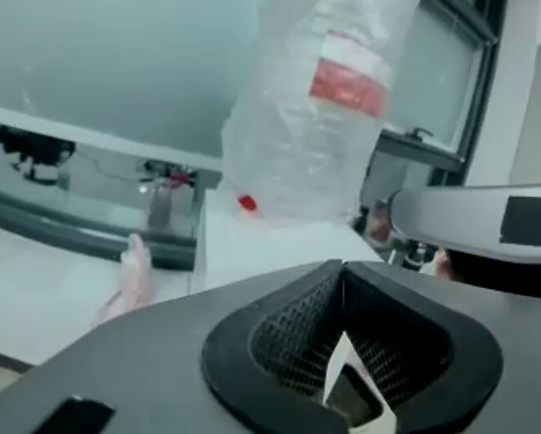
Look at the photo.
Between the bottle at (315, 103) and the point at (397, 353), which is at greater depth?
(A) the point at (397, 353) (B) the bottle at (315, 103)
B
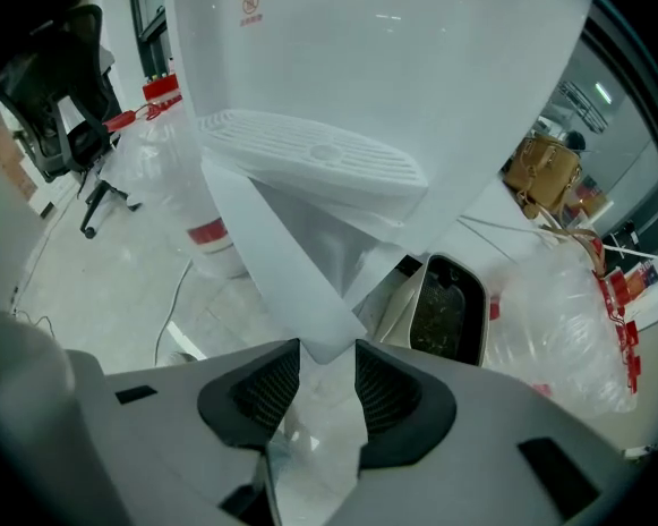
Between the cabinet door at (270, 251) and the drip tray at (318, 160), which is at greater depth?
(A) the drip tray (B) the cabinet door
B
